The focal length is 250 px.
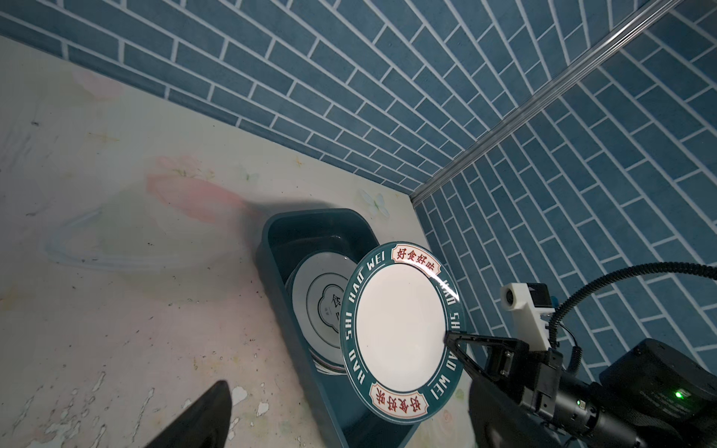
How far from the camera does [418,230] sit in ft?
2.70

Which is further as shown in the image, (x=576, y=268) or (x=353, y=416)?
(x=576, y=268)

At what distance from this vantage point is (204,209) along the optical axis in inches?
15.32

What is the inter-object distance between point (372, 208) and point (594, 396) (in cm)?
54.3

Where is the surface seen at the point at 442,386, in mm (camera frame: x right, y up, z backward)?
(106, -150, -284)

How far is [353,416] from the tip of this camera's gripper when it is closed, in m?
0.36

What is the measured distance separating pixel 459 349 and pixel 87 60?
65.9 centimetres

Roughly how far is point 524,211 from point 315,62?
0.64m

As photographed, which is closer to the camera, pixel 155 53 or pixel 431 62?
pixel 155 53

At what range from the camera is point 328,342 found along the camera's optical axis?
361mm

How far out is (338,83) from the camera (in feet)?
1.69

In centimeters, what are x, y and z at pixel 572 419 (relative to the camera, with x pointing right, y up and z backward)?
(22.3, -16.1, -24.8)

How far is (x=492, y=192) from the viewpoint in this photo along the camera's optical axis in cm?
76.7

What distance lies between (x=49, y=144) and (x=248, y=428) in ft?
1.32

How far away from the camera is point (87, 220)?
29.3 cm

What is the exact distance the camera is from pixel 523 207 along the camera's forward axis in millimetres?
700

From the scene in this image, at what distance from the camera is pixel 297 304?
357 mm

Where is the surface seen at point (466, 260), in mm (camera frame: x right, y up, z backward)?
(378, -47, -806)

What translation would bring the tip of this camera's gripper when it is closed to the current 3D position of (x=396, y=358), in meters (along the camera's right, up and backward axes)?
(0.054, -0.068, -0.185)

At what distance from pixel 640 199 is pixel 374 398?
0.71m

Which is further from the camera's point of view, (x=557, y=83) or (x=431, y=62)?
(x=557, y=83)

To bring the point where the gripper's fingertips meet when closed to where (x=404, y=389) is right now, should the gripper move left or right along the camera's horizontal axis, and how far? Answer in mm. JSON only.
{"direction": "right", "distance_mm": 61}

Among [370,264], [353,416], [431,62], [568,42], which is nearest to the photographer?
[370,264]

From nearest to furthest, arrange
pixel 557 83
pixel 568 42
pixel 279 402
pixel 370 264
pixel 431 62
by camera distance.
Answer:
pixel 370 264 → pixel 279 402 → pixel 431 62 → pixel 568 42 → pixel 557 83

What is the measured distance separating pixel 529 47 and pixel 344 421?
79.7 centimetres

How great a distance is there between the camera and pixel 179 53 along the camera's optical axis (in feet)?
1.33

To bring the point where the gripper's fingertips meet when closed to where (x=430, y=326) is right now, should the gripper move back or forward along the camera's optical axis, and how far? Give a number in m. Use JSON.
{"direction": "forward", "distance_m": 0.212}
